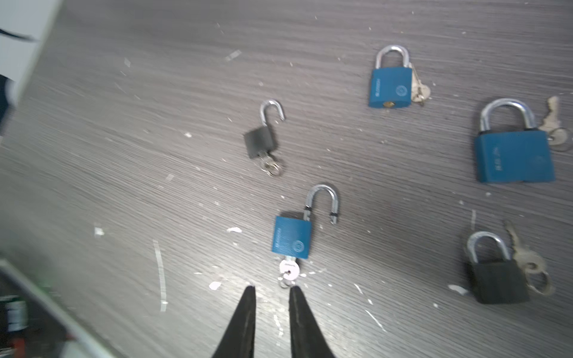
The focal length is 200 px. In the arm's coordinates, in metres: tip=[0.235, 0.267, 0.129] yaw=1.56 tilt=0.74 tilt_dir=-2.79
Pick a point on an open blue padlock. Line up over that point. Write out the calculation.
Open blue padlock: at (291, 237)
Spot straight below the gripper: (304, 260)
Gap right in the image ≈ -0.012 m
Gap up in the image ≈ 0.019 m
Image right, in the arm's axes = (cos(yaw), sin(yaw)) = (cos(1.56), sin(1.56)) = (0.011, 1.000)
Image up, in the arm's axes = (-sin(yaw), cos(yaw)) = (-1.000, 0.011)
Move = gap right × image right + gap up × image up = -0.012 × (0.011, 1.000) + 0.019 × (-1.000, 0.011) = (-0.019, -0.012) m
Goal = tip + move = (0.235, 0.267) + (-0.019, -0.012) = (0.216, 0.255) m
Length of the move = √((-0.019)² + (-0.012)²) = 0.022 m
Lined up to begin with (within 0.02 m)? 0.022 ≥ 0.02, so no
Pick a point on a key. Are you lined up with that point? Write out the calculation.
Key: at (288, 272)
Spot straight below the gripper: (304, 260)
Gap right in the image ≈ -0.018 m
Gap up in the image ≈ -0.013 m
Image right, in the arm's axes = (cos(yaw), sin(yaw)) = (cos(1.56), sin(1.56)) = (0.011, 1.000)
Image up, in the arm's axes = (-sin(yaw), cos(yaw)) = (-1.000, 0.011)
Move = gap right × image right + gap up × image up = -0.018 × (0.011, 1.000) + (-0.013) × (-1.000, 0.011) = (0.013, -0.018) m
Goal = tip + move = (0.235, 0.267) + (0.013, -0.018) = (0.248, 0.249) m
Length of the move = √(0.013² + (-0.018)²) = 0.022 m
Lined up (within 0.02 m)? 0.022 ≥ 0.02, so no
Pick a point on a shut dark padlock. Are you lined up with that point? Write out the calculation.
Shut dark padlock: at (496, 282)
Spot straight below the gripper: (304, 260)
Gap right in the image ≈ 0.147 m
Gap up in the image ≈ -0.010 m
Image right, in the arm's axes = (cos(yaw), sin(yaw)) = (cos(1.56), sin(1.56)) = (0.011, 1.000)
Image up, in the arm's axes = (-sin(yaw), cos(yaw)) = (-1.000, 0.011)
Move = gap right × image right + gap up × image up = 0.147 × (0.011, 1.000) + (-0.010) × (-1.000, 0.011) = (0.012, 0.147) m
Goal = tip + move = (0.235, 0.267) + (0.012, 0.147) = (0.247, 0.414) m
Length of the move = √(0.012² + 0.147²) = 0.147 m
Lined up (within 0.02 m)? 0.147 ≥ 0.02, so no
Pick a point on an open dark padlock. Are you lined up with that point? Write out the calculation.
Open dark padlock: at (258, 142)
Spot straight below the gripper: (304, 260)
Gap right in the image ≈ -0.047 m
Gap up in the image ≈ 0.117 m
Image right, in the arm's axes = (cos(yaw), sin(yaw)) = (cos(1.56), sin(1.56)) = (0.011, 1.000)
Image up, in the arm's axes = (-sin(yaw), cos(yaw)) = (-1.000, 0.011)
Move = gap right × image right + gap up × image up = -0.047 × (0.011, 1.000) + 0.117 × (-1.000, 0.011) = (-0.118, -0.046) m
Goal = tip + move = (0.235, 0.267) + (-0.118, -0.046) = (0.117, 0.221) m
Length of the move = √((-0.118)² + (-0.046)²) = 0.127 m
Lined up (within 0.02 m)? 0.127 ≥ 0.02, so no
